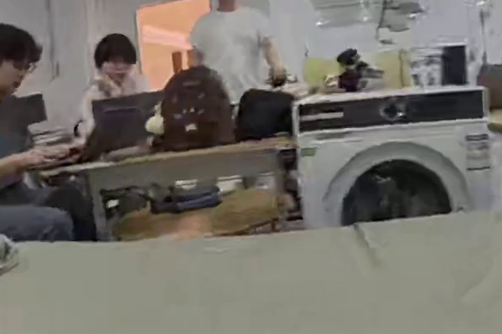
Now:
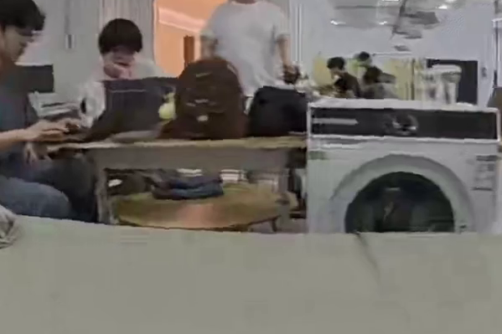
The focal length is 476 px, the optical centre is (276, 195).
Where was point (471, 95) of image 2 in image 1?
[458, 78]
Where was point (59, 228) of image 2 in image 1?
[56, 250]
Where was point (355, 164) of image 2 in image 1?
[346, 157]
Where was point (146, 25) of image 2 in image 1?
[134, 42]
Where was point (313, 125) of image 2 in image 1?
[300, 123]
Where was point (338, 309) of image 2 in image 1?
[334, 300]
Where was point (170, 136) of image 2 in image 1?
[161, 149]
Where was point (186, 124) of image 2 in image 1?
[176, 135]
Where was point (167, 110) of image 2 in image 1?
[154, 124]
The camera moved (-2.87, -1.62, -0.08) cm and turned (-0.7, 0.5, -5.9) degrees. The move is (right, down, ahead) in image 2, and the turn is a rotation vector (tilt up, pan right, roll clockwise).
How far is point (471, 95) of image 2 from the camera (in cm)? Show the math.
In image 1: (458, 78)
Lens distortion: too large to triangulate
Depth by eye ~ 736.2 cm
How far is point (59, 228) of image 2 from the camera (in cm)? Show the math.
In image 1: (56, 250)
Lens distortion: too large to triangulate
Depth by eye ~ 111.8 cm
